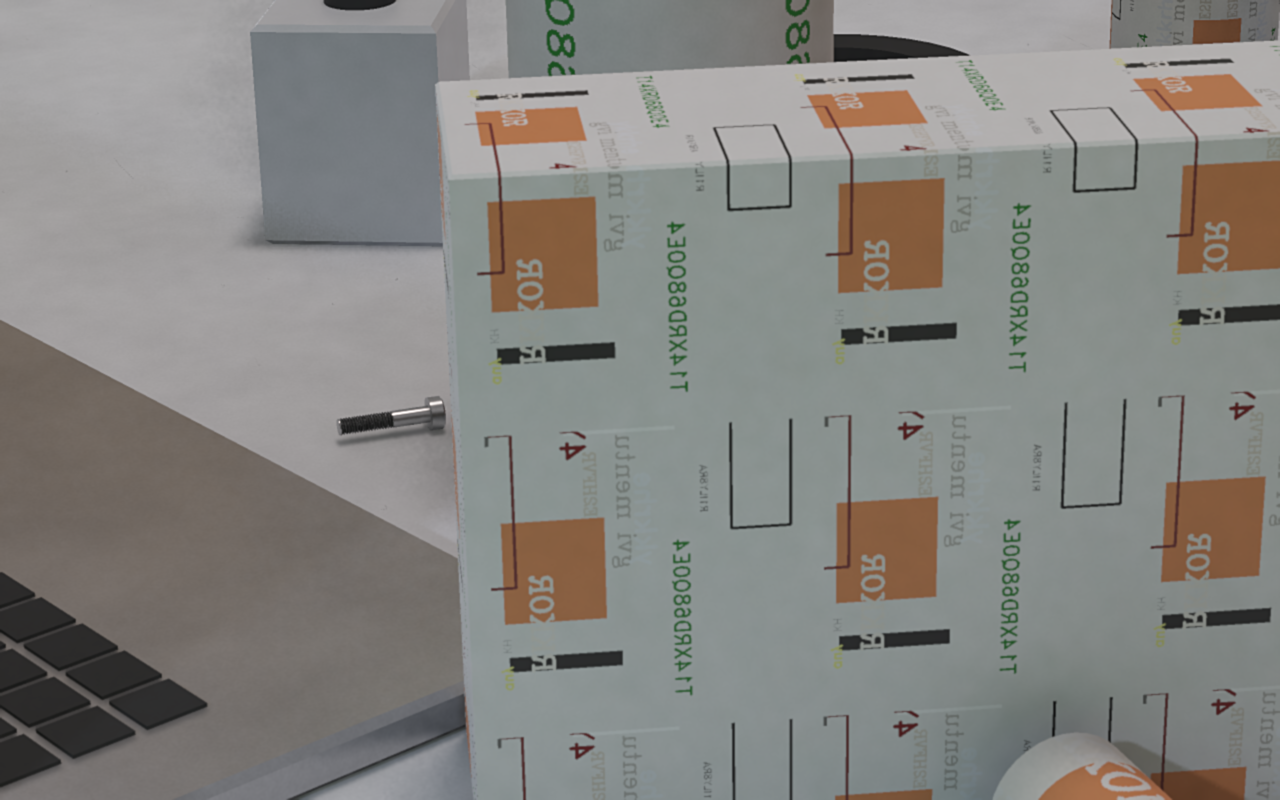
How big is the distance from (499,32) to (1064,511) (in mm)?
656

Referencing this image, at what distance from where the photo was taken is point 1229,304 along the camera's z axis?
60.1cm

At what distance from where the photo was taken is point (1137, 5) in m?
1.073

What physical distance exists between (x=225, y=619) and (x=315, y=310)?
9.30 inches

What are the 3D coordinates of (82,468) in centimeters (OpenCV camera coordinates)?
(-14.9, 1.8, 80.5)

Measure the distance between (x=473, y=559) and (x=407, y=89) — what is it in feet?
1.290

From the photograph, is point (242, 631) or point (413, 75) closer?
point (242, 631)

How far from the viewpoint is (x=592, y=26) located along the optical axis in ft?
2.534

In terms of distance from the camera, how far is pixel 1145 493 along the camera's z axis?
0.615 metres

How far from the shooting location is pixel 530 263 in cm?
58.2

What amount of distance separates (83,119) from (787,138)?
59.4 centimetres

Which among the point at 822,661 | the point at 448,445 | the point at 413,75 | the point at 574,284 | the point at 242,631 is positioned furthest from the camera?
the point at 413,75

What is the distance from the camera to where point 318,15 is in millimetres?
980

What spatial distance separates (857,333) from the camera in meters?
0.595

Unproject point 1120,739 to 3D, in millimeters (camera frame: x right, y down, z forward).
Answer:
(102, 72, 637)

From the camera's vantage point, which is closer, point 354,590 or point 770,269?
point 770,269

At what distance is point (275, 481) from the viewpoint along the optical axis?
795 mm
